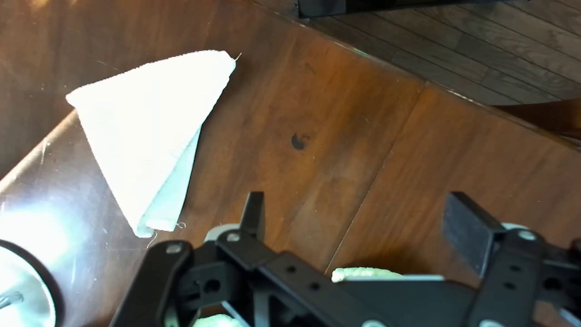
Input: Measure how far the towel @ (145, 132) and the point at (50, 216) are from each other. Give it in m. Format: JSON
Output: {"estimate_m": 0.211}
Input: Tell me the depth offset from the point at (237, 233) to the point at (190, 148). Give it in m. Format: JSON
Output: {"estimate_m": 0.287}
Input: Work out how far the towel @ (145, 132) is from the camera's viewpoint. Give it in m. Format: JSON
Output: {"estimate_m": 0.400}
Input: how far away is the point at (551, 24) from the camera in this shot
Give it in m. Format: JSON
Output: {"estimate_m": 1.030}
